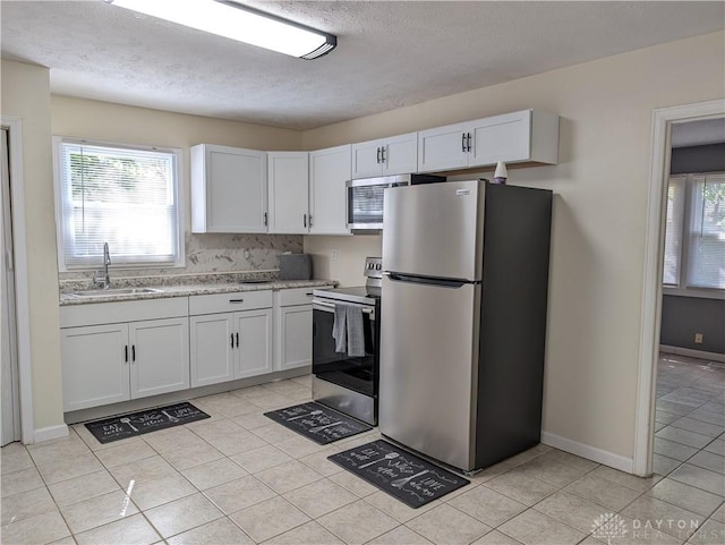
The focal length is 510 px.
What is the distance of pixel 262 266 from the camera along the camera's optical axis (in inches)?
203

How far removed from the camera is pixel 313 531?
235 centimetres

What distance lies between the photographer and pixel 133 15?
243 cm

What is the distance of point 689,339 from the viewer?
596 cm

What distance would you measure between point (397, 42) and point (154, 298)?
251 centimetres

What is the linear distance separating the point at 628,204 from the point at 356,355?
1977mm

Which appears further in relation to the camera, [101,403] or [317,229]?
[317,229]

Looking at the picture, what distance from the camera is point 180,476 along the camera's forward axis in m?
2.88

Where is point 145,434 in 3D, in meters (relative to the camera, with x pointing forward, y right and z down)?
(3.47, -1.47, 1.10)

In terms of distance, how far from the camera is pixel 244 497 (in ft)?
8.71

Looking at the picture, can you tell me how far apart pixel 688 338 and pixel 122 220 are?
616 centimetres

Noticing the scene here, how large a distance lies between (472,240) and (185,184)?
2.90 m

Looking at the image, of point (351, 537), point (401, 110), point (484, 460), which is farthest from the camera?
point (401, 110)

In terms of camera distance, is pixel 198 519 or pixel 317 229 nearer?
pixel 198 519

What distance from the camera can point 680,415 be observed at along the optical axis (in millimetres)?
4031

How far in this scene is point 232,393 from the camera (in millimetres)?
4367

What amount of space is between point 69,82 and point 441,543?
3.69 meters

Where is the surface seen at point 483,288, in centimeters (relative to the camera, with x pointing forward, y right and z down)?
(284, 67, 9)

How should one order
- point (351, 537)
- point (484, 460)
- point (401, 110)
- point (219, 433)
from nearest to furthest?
point (351, 537) < point (484, 460) < point (219, 433) < point (401, 110)

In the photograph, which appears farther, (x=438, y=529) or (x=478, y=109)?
(x=478, y=109)

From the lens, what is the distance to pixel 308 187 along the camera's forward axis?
4820mm

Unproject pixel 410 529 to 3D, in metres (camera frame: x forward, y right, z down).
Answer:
(2.38, 0.22, 1.20)

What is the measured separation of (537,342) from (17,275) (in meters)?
3.30
